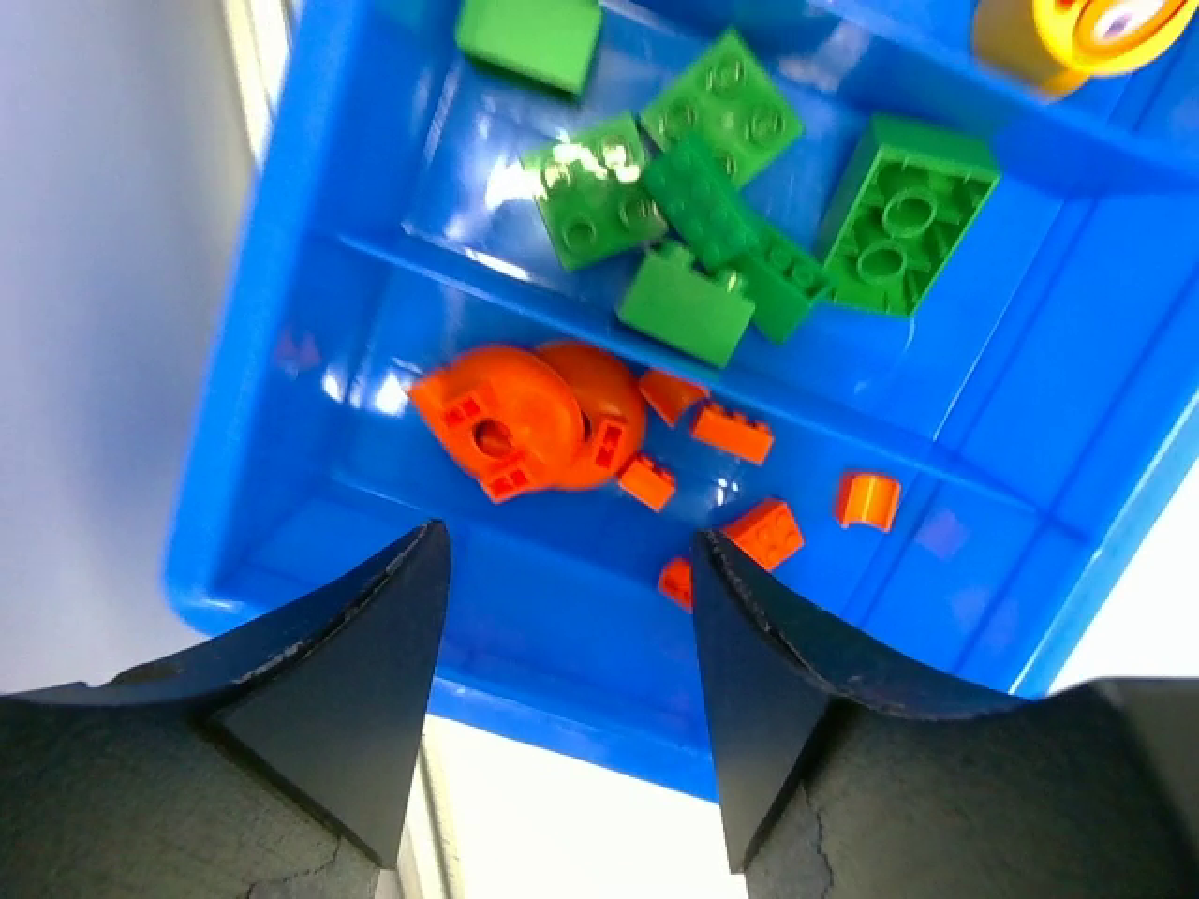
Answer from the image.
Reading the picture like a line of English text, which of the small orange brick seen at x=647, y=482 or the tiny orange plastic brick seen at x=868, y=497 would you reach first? the small orange brick
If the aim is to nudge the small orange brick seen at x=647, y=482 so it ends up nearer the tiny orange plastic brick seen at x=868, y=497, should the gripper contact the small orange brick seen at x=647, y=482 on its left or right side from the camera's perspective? left
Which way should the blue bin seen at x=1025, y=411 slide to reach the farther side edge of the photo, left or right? left
